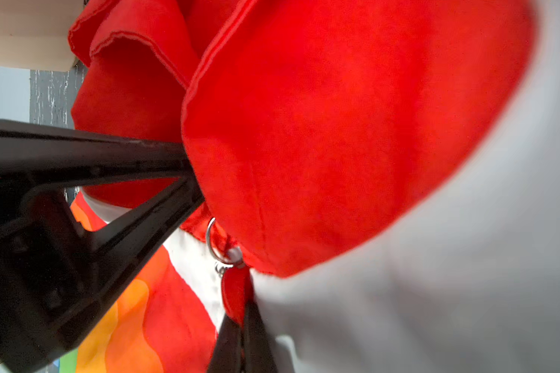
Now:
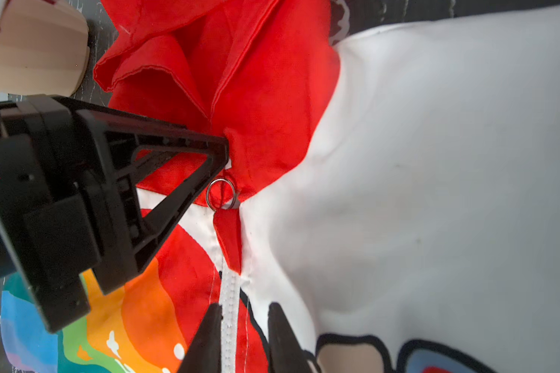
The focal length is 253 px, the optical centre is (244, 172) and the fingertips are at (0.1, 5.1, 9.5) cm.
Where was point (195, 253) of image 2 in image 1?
[188, 303]
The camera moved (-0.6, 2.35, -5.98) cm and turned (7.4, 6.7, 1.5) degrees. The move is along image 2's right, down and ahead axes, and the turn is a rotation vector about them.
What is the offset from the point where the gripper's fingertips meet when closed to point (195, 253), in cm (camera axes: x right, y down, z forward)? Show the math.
Same point in image 1: (188, 303)
Lens distortion: small
Without the rotation = (188, 303) rotated by (-7.4, -6.7, -1.5) degrees = (154, 355)
Shift in y = 355 - 253 = 102 px
Pixels from centre = 355 - 172 = 183 px
Depth = (focal length * move down - pixels from centre * move ahead) / shift = (253 * 2.35 - 183 * (-5.98)) / 102 = (594.55 - (-1094.34)) / 102 = 1688.89 / 102 = 16.6 cm
Right of the camera ~ -3.2 cm
Down from the camera ~ 5.0 cm
Offset = (right, down, depth) - fingertips = (-3.2, 5.0, 16.6) - (0.1, 5.1, 9.5) = (-3.3, -0.1, 7.1) cm
Is that point where the fingertips would close? no
